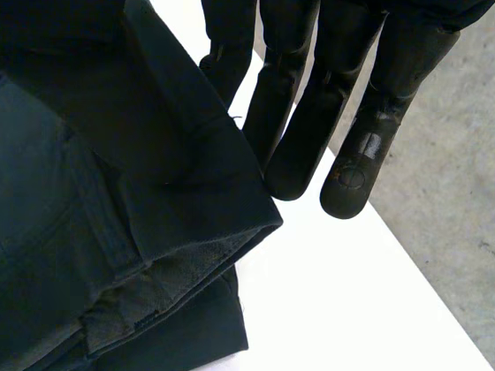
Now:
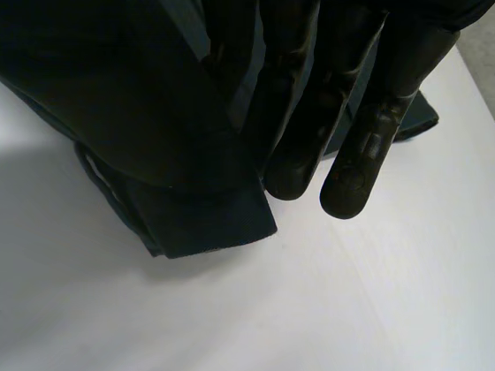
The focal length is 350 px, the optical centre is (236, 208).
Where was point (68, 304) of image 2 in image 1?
out of view
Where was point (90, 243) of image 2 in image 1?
out of view
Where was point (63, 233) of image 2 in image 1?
out of view
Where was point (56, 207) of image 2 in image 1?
out of view
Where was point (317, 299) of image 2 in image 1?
out of view
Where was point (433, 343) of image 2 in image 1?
out of view
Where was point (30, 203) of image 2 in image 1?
out of view
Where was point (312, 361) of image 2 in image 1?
out of view
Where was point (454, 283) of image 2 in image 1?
out of view
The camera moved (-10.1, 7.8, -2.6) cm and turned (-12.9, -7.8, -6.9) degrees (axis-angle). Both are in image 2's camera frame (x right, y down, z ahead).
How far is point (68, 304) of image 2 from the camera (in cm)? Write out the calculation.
Same point in image 1: out of view, so can't triangulate
Depth ≈ 14.2 cm
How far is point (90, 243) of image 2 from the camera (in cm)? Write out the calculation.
Same point in image 1: out of view, so can't triangulate
Depth ≈ 15.3 cm
